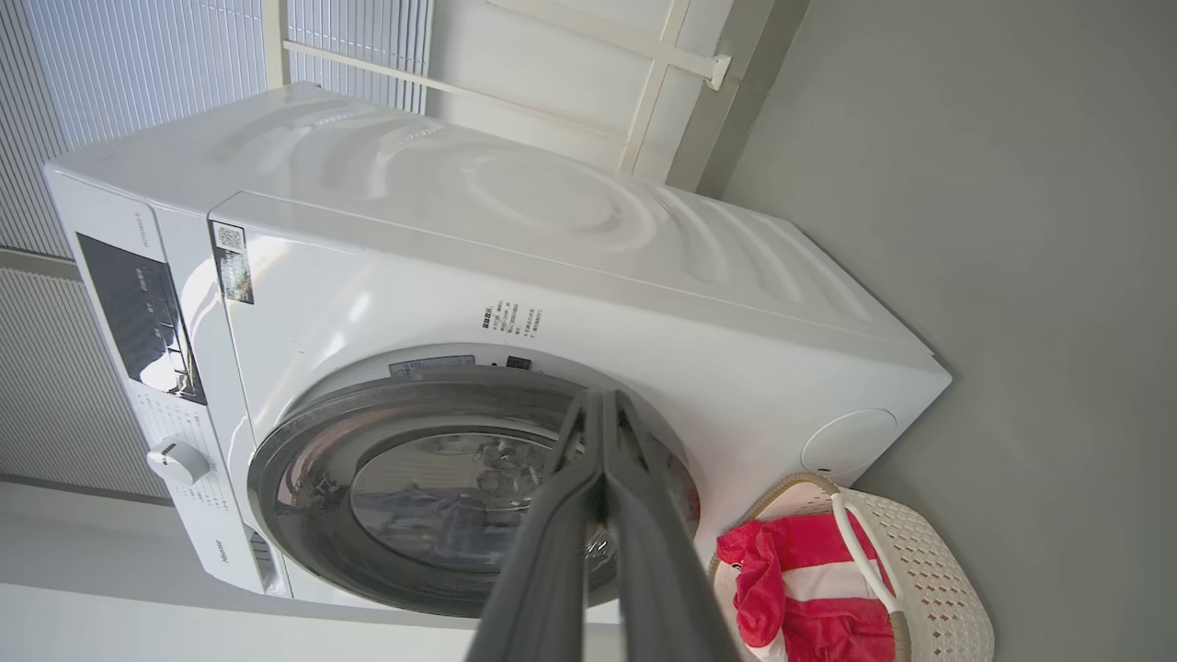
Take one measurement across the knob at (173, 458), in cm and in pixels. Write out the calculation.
Actual size ≈ 5.2 cm
Edges: (159, 444), (195, 480)
Apparent size = √((195 - 159)² + (480 - 444)²) = 51 px
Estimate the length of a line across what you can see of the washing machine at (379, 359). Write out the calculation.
Actual size ≈ 94.8 cm
Edges: (143, 433), (797, 230)
Apparent size = √((797 - 143)² + (433 - 230)²) = 685 px
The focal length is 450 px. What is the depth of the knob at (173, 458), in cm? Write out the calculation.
Distance from the camera = focal length · actual size / apparent size = 450 · 5.2 / 51 = 45.9 cm
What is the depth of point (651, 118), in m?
1.254
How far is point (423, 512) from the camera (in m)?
0.579
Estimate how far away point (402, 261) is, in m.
0.370
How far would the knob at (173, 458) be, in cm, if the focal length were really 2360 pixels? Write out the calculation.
Distance from the camera = focal length · actual size / apparent size = 2360 · 5.2 / 51 = 240.6 cm
